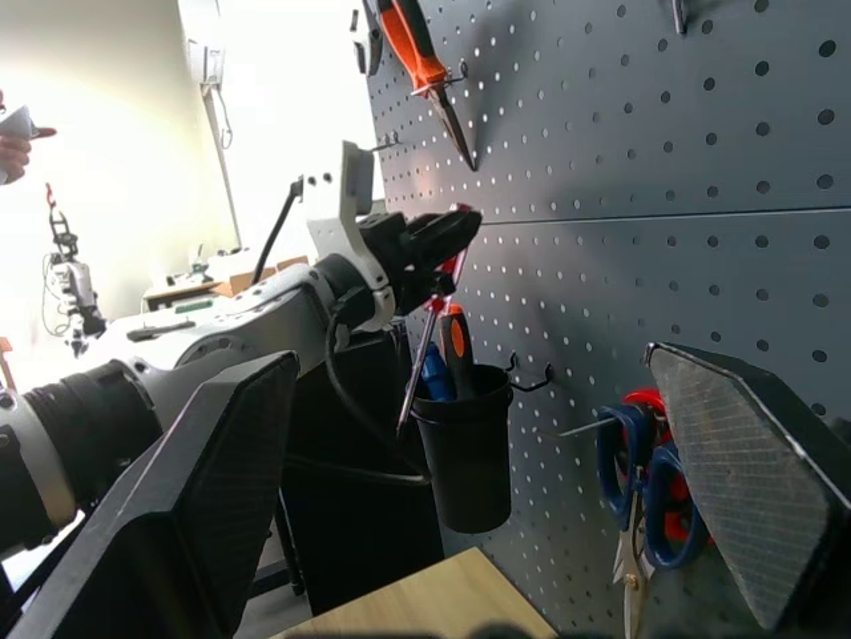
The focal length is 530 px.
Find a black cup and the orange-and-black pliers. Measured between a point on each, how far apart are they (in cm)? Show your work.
Black cup: pixel (466, 433), depth ≈ 37.5 cm
Orange-and-black pliers: pixel (415, 43), depth ≈ 38.6 cm
Difference in the image plane ≈ 28.8 cm
Depth difference = 38.6 - 37.5 = 1.1 cm
Distance = √(difference in the image plane² + depth difference²) = √(28.8² + 1.1²) = 28.8 cm
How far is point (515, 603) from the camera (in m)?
0.52
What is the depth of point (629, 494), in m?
0.30
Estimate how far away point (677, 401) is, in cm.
9.6
